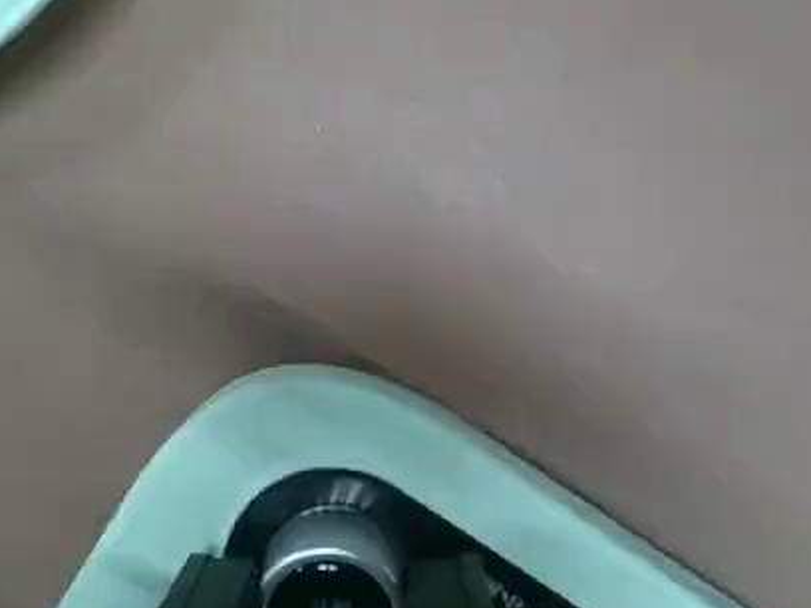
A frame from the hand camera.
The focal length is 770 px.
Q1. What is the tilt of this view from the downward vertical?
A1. 4°

